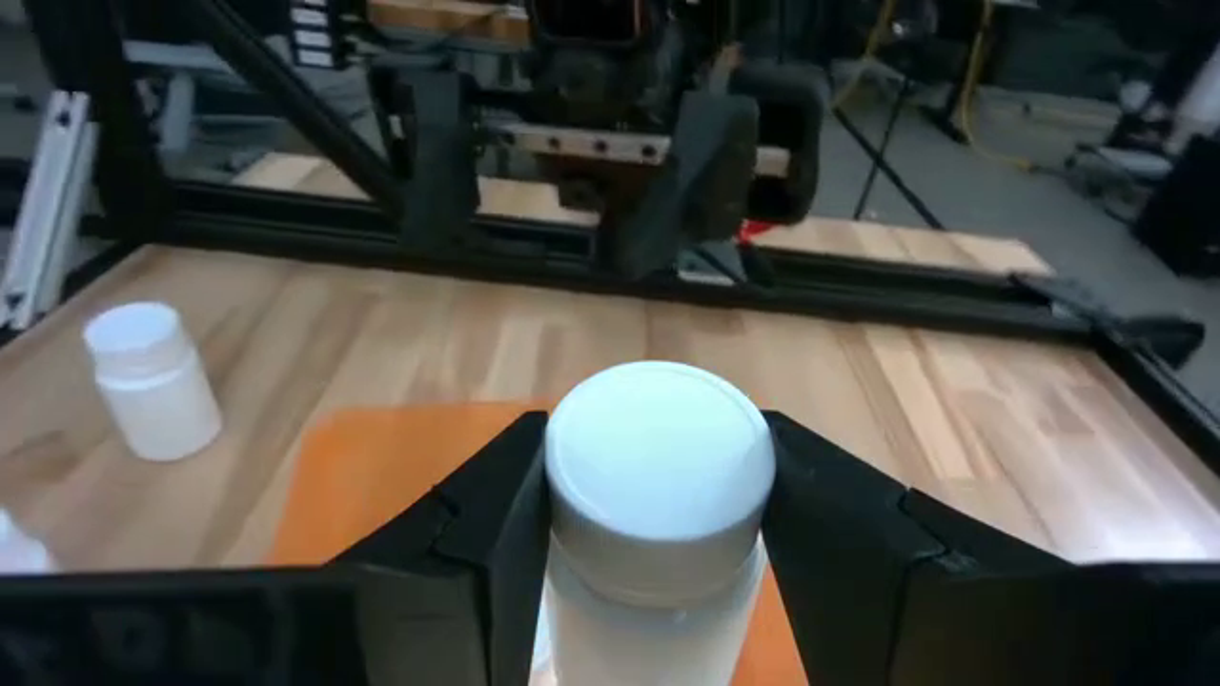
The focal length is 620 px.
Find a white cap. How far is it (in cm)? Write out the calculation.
Location: (658, 435)
Edges: (660, 363), (660, 605)
Apparent span = 605 - 363 = 242 px
Actual span ≈ 3.8 cm
Depth = focal length × actual span / apparent span = 620 × 3.8 / 242 = 9.7 cm
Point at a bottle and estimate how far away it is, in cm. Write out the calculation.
Location: (149, 378)
Edges: (122, 305), (182, 455)
Apparent span = √((182 - 122)² + (455 - 305)²) = 162 px
Actual span ≈ 7.6 cm
Depth = focal length × actual span / apparent span = 620 × 7.6 / 162 = 29.1 cm
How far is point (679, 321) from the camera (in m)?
0.448
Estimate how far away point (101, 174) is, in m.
0.418
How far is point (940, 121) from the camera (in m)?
3.859
